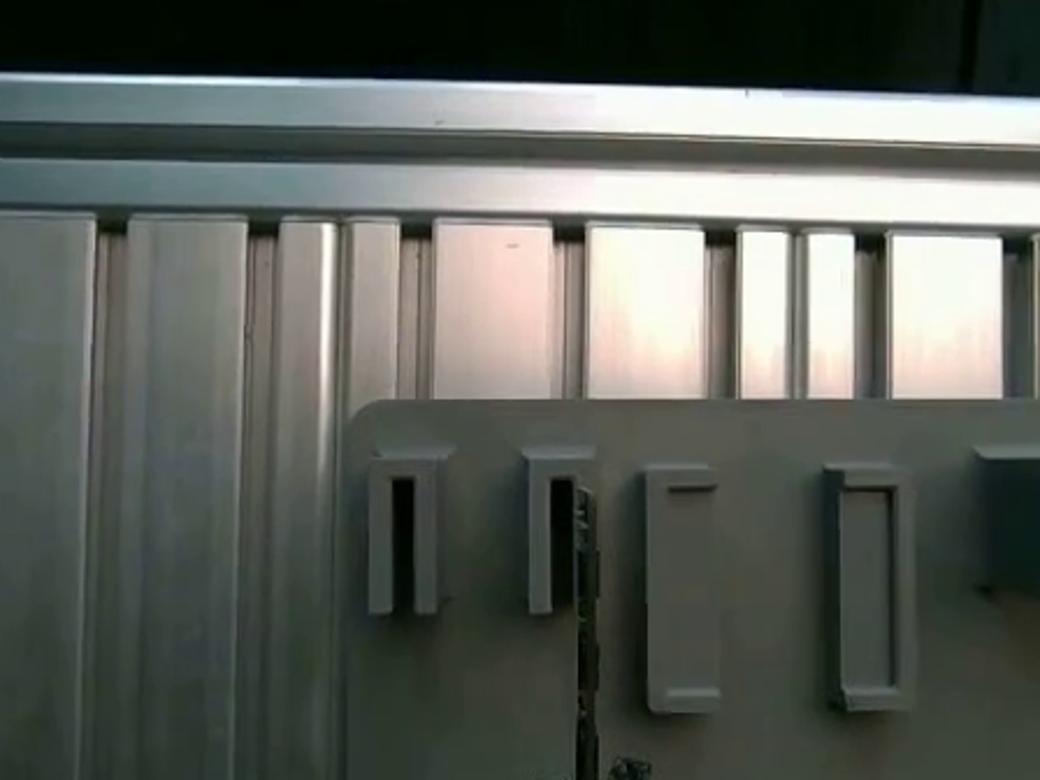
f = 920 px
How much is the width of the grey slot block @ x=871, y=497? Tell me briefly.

About 2 centimeters, judging by the image.

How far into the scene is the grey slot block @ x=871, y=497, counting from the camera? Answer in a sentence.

The depth is 22 centimeters.

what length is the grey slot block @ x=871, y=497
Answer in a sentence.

It comes to about 6 centimeters.

